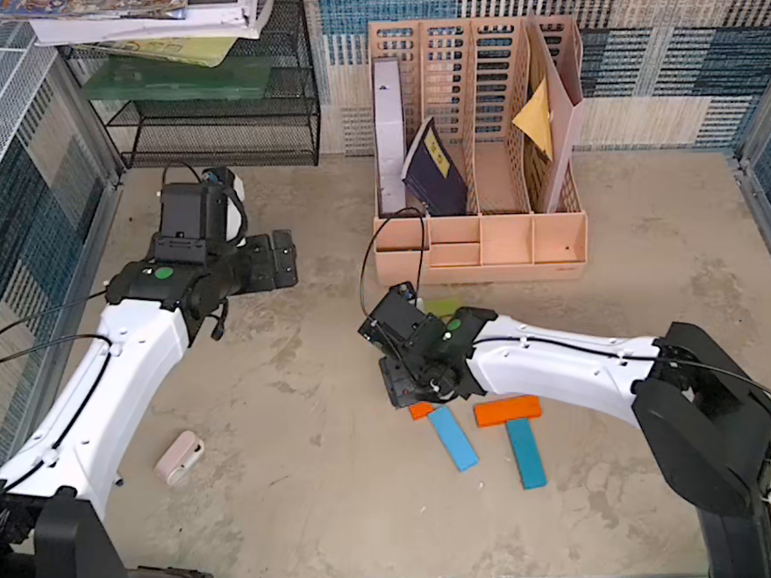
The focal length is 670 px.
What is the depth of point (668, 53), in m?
1.11
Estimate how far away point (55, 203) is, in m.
1.08
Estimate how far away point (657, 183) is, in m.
1.21
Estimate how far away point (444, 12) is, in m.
1.04
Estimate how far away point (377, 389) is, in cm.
94.7
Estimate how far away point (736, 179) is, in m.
1.22
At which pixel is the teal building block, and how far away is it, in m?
(530, 467), 0.876 m
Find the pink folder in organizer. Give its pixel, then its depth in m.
(559, 42), 1.086 m
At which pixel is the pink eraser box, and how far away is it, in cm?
(174, 467), 85.5 cm
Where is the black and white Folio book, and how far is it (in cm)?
(228, 2), 80.8 cm
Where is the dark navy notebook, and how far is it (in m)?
(431, 170), 1.066 m
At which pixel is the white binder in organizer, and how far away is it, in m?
(388, 71), 1.065 m
